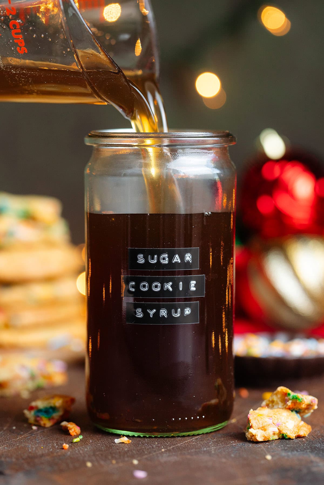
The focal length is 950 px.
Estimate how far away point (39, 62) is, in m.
0.40
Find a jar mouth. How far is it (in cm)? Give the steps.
Position in the image: (159, 138)
Edges: (84, 138), (234, 138)
Size in pixels = 234 - 84 = 150 px
True size: about 6.5 cm
Distance = focal length * true size / size in pixels = 950 * 6.5 / 150 = 41.2 cm
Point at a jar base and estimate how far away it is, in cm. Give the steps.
Position in the image: (164, 434)
Edges: (97, 426), (226, 424)
Size in pixels = sqrt((226 - 97)^2 + (426 - 424)^2) = 129 px
True size: about 5.7 cm
Distance = focal length * true size / size in pixels = 950 * 5.7 / 129 = 42.0 cm
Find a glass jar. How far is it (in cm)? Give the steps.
Position in the image: (160, 281)
Edges: (160, 133), (160, 434)
Size in pixels = 434 - 133 = 301 px
True size: about 13.0 cm
Distance = focal length * true size / size in pixels = 950 * 13.0 / 301 = 41.0 cm
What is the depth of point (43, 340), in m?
0.61
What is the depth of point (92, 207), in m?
0.42
